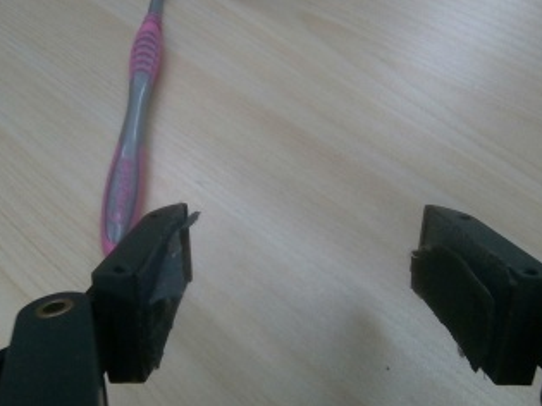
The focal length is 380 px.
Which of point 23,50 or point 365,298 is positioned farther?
point 23,50

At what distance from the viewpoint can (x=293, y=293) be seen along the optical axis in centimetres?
13.4

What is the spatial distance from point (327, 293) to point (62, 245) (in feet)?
0.33

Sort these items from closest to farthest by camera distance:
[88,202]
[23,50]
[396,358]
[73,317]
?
1. [73,317]
2. [396,358]
3. [88,202]
4. [23,50]

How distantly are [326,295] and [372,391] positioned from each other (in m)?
0.03

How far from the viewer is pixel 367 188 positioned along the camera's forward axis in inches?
6.08

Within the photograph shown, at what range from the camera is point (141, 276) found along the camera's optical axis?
67mm

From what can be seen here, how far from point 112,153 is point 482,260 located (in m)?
0.14

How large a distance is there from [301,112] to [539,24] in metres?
0.15

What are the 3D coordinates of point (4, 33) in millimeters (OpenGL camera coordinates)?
(-138, 88, -192)

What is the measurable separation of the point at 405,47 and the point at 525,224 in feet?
0.34

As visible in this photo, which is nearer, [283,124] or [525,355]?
[525,355]

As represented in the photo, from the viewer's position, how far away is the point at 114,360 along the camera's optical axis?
6.8 cm

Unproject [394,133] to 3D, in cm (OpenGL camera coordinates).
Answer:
(5.6, 3.1, -16.8)

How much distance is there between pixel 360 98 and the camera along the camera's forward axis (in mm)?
176

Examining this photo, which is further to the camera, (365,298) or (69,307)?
(365,298)

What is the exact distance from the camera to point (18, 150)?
0.16 m

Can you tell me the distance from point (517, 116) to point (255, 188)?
127mm

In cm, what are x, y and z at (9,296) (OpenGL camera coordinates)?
(-9.3, -3.3, -13.1)

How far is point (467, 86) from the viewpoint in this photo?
7.13 inches

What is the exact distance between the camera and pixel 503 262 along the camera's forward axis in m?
0.07

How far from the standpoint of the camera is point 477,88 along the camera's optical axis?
180mm

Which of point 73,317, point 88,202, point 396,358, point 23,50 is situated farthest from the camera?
point 23,50
